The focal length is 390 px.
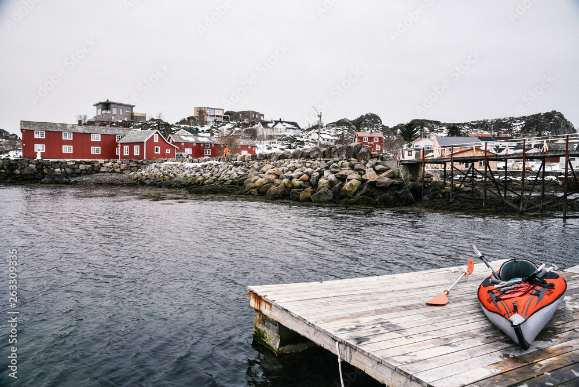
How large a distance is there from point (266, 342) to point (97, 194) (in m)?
28.4

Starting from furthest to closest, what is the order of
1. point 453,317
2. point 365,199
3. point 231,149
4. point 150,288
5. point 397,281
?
point 231,149 > point 365,199 > point 150,288 > point 397,281 > point 453,317

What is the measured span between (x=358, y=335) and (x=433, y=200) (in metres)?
22.3

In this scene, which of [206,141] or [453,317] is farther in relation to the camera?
[206,141]

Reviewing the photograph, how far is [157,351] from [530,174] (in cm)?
5317

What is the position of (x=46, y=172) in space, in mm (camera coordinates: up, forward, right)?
(2527, 46094, -29113)

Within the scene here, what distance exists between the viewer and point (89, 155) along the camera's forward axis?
53.6 m

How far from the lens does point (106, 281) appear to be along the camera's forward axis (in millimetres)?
8469

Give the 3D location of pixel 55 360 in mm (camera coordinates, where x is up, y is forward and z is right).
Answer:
(-2291, 5305, -3223)

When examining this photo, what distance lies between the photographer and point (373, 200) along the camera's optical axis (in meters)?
24.0

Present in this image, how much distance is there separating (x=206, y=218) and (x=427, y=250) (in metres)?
10.2

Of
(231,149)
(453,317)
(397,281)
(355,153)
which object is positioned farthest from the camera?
(231,149)

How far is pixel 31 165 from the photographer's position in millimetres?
46344

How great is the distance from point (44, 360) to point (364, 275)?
6.41 m

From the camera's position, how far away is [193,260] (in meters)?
10.5

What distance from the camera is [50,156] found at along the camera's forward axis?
50625mm

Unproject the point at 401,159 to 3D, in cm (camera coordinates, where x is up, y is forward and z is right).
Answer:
(249, 2830, 822)

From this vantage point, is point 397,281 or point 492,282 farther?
point 397,281

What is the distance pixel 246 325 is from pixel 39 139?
179ft

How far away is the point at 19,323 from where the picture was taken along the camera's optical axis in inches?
249

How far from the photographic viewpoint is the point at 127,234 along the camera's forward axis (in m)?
13.9

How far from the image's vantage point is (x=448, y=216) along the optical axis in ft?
66.1
